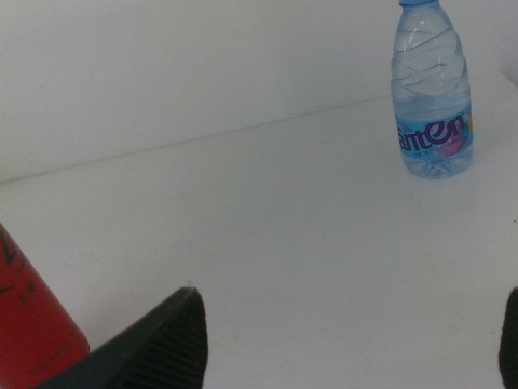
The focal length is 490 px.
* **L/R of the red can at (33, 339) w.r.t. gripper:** left
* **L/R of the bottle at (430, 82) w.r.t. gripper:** right
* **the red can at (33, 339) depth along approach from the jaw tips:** 0.14 m
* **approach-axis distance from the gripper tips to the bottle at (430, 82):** 0.30 m
